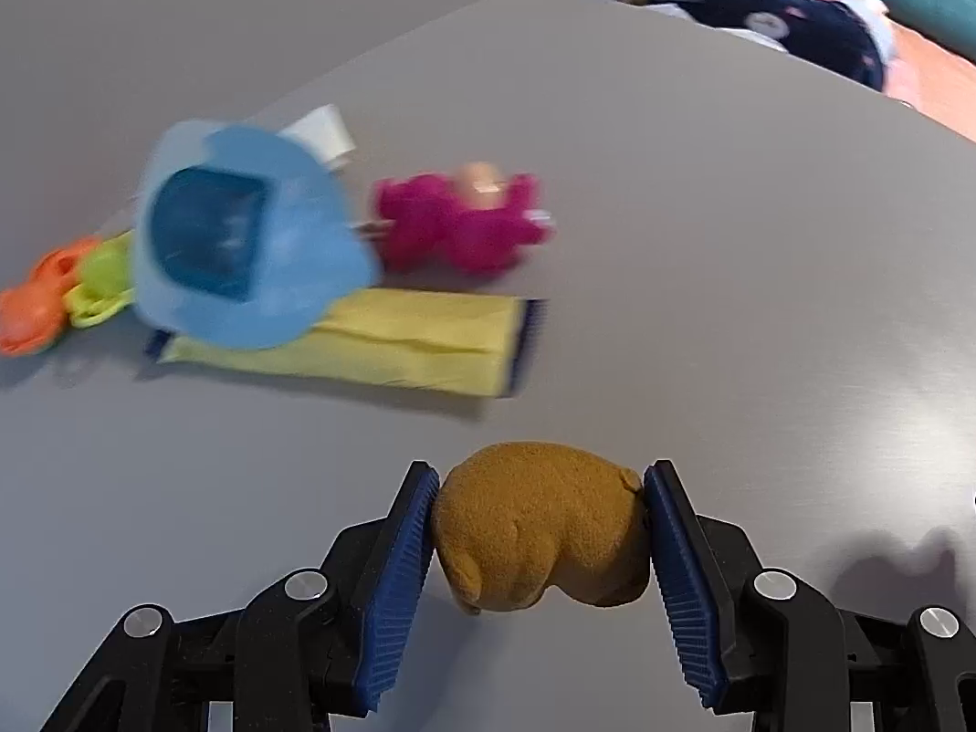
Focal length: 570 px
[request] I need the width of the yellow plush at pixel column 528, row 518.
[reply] 4.0 cm
